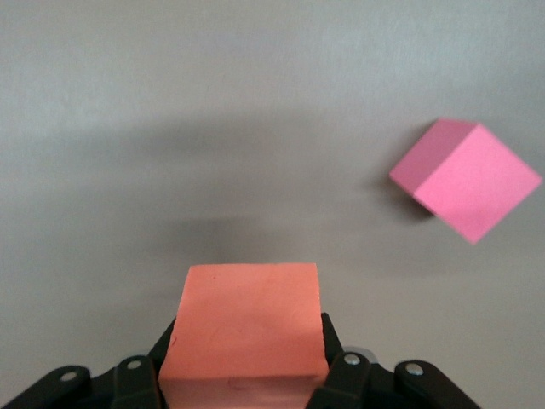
Prompt: Find which of the red block @ (x=467, y=179) and point (x=119, y=126) lies farther from the camera. Answer in JSON.
Response: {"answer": "point (x=119, y=126)"}

Prompt: Tell me the distance between the camera and point (x=325, y=25). Give it in cm. Answer in JSON.
Response: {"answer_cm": 24.4}

Prompt: what depth is point (x=126, y=274) at
Give it in cm. Answer in JSON.
Response: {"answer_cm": 32.3}

Prompt: What is the distance between the camera and point (x=49, y=383)? Give it in cm. Answer in JSON.
Response: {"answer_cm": 10.0}

Prompt: Please estimate how far point (x=119, y=126) lies from the red block @ (x=467, y=179). Give it in cm. Answer in JSON.
Response: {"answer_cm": 27.0}

Prompt: Kindly provide the distance between point (x=198, y=362) and point (x=210, y=206). Give it in cm. Answer in JSON.
Response: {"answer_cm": 18.6}

Prompt: What is the depth value of point (x=305, y=388)? Give it in cm. Answer in JSON.
Response: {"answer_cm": 11.9}

Prompt: Can you tell how far point (x=210, y=206) is from the camera? Give it in cm. Answer in JSON.
Response: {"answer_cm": 29.5}

